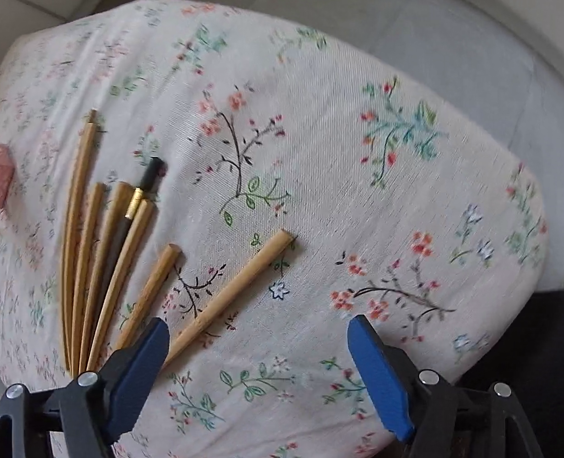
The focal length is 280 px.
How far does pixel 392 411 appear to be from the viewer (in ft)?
0.216

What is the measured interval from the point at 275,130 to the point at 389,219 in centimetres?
7.0

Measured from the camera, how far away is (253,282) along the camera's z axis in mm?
140

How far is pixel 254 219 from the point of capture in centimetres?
14.0

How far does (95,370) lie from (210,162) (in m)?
0.198

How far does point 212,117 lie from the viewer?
0.476 ft

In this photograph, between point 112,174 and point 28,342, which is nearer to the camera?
point 112,174

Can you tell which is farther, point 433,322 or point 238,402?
point 238,402

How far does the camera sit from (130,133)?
6.45 inches

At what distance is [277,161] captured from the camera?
0.446 ft

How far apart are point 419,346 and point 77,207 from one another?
0.243 meters

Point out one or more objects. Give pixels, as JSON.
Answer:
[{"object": "gold band", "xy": [136, 203]}]

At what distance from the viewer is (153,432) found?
0.527ft

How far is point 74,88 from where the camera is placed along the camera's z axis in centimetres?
18.8

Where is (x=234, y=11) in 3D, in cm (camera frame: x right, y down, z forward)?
(-2.7, -14.5, 14.4)

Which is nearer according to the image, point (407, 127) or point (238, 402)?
point (407, 127)

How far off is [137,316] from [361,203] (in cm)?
14.7

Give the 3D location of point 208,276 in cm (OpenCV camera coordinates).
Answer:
(-3.9, 2.5, 14.6)
